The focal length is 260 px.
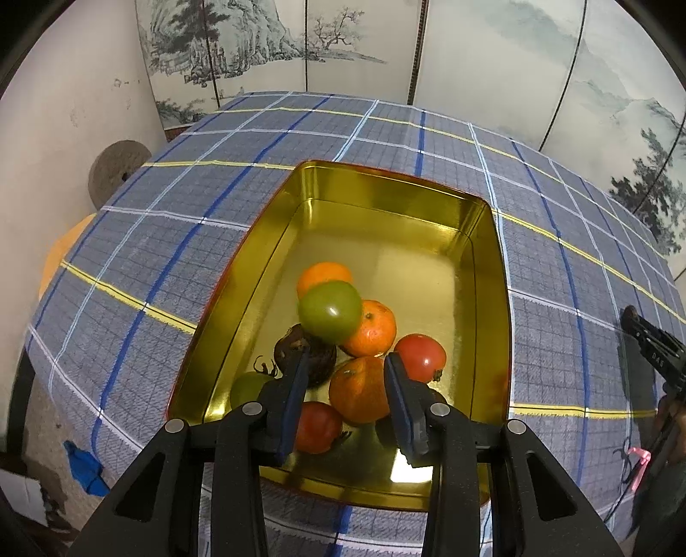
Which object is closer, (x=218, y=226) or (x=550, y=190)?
(x=218, y=226)

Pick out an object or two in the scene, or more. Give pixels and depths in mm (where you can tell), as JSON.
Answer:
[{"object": "gold tin", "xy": [498, 274], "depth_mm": 163}, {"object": "small green tomato", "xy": [248, 387], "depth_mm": 129}, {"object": "dark wrinkled fruit", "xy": [322, 358], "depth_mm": 151}, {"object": "grey stone disc", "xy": [115, 171]}, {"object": "large green fruit", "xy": [329, 315], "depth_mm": 133}]

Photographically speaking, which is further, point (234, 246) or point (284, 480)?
point (234, 246)

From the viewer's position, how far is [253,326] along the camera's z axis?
18.2 cm

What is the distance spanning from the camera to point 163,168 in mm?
309

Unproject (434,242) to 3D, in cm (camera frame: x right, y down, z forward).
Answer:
(8.5, -4.4, 23.3)

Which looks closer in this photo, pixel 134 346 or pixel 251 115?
pixel 134 346

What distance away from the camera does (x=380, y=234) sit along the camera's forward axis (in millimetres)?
235

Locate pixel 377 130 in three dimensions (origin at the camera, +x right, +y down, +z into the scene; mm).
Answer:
(55, -259, 367)

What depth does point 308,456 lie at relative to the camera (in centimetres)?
13.8

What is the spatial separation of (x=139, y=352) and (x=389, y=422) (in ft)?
0.657

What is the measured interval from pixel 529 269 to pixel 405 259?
14.3 cm

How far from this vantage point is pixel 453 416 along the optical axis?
70 millimetres

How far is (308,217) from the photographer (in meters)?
0.242

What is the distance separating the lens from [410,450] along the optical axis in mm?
64

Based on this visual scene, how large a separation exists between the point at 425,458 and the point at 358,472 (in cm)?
9.7

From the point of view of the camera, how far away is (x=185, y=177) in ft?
0.949

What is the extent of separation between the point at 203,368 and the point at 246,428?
0.304ft
